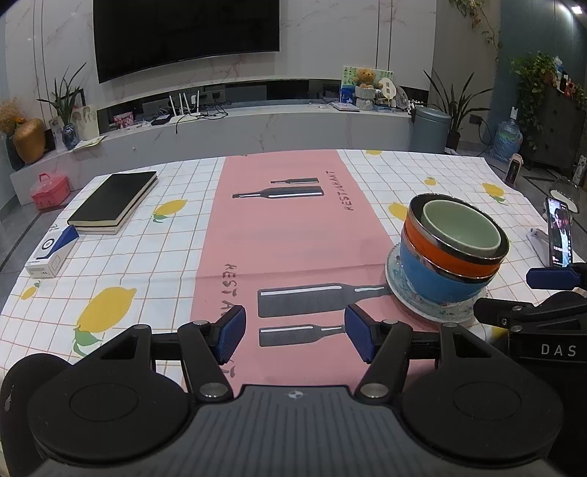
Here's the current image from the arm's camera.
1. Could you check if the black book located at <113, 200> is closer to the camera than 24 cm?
No.
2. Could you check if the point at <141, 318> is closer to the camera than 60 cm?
Yes.
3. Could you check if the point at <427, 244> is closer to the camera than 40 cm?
Yes.
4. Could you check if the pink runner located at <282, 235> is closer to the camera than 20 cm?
No.
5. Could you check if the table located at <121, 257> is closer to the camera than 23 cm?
No.
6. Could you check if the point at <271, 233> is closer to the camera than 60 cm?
Yes.
